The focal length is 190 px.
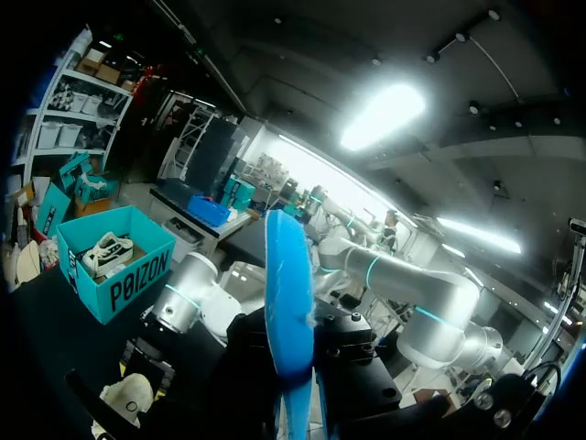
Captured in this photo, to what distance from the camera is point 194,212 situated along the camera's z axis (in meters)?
1.27

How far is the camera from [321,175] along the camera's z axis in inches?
159.41

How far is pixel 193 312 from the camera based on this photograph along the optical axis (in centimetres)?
35.3

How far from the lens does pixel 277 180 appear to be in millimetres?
3836

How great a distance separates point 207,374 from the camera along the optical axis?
0.41 metres

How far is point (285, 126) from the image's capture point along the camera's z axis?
3.84 metres

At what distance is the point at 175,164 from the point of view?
10.010 ft

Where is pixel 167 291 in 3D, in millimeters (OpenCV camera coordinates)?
(-280, 162, 341)

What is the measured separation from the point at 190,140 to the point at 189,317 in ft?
12.08

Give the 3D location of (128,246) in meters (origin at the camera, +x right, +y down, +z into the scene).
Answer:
(-0.639, 0.107, 0.544)

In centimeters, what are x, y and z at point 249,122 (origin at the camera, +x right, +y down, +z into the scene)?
(-99.1, -216.0, 390.9)

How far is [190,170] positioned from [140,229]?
1.13m

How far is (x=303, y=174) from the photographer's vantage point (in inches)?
159.18

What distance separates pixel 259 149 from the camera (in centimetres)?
399.7

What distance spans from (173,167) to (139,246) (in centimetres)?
312.6
